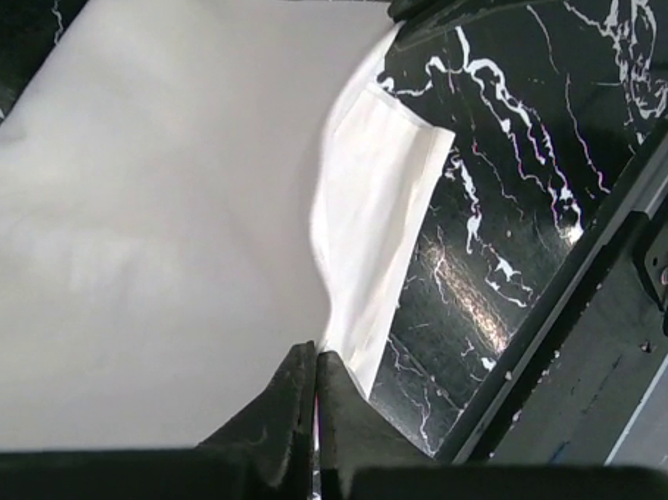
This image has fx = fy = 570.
Input: Quick one: depth of the spot at pixel <231, 167>? No need to be exact.
Output: ~20 cm
Input: depth of the spot at pixel <633, 264>
No need to be exact.
Output: ~40 cm
Input: If you stretched a string from the spot at pixel <430, 145> straight to the spot at pixel <307, 292>, how long would it be? No need to be exact.
Output: ~14 cm
Input: What is the distance between the camera and the spot at pixel <0, 211>? No need to be exact.
Output: ~18 cm
Input: The spot at pixel <307, 292> is how far from the camera? No need to be exact.
Output: ~16 cm
Input: How far away from the viewer does the spot at pixel <404, 462> sit? No need to be exact.
Output: ~8 cm
Input: What's the z-distance of the spot at pixel <430, 145> from the camera? No need to be exact.
Output: ~28 cm
